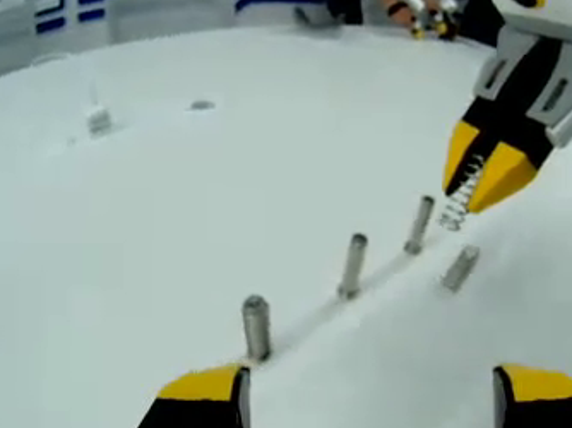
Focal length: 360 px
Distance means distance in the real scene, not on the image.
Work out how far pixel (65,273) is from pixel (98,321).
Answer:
Approx. 6.5 centimeters.
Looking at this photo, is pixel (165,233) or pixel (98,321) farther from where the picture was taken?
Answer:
Pixel (165,233).
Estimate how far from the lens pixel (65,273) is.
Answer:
Approx. 27.3 centimeters.
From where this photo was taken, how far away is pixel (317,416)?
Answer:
Approx. 19.9 centimeters.
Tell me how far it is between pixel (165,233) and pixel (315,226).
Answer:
Approx. 14.1 centimeters.
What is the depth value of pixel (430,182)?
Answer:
Approx. 41.3 centimeters.
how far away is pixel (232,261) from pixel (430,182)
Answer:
Approx. 25.9 centimeters.
